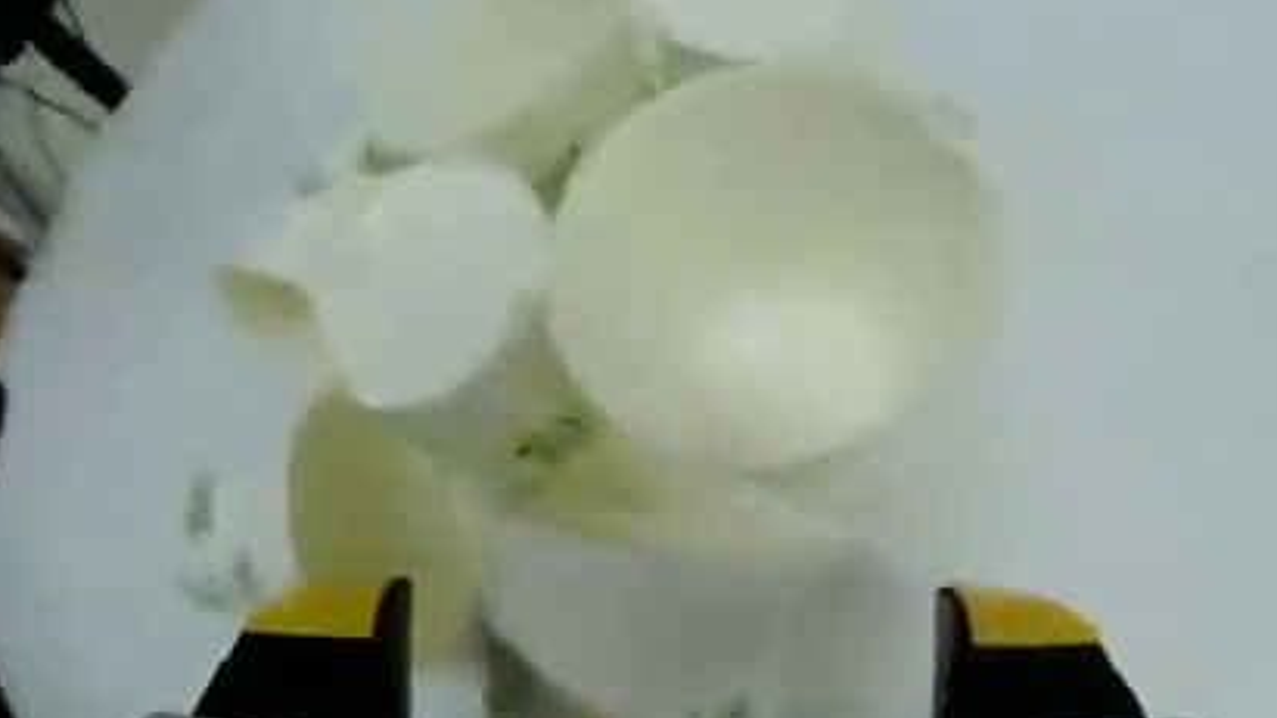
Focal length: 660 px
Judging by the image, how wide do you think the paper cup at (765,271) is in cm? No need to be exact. 7
